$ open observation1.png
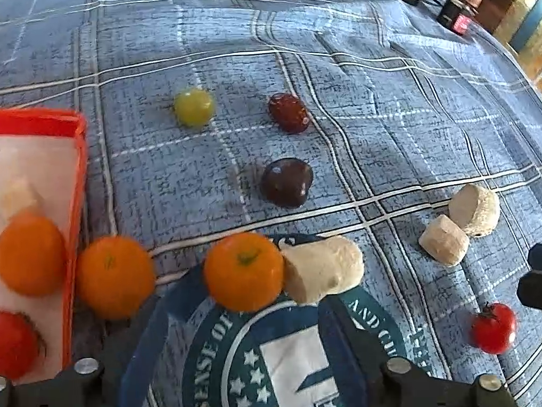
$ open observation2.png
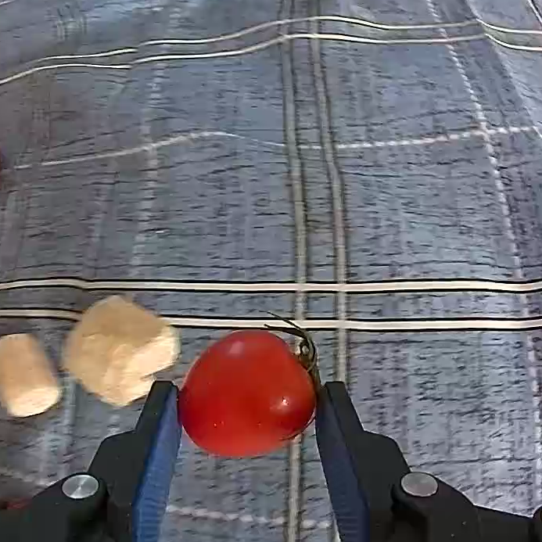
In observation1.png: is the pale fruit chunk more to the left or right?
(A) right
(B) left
(A) right
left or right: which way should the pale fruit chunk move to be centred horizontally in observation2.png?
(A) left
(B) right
(B) right
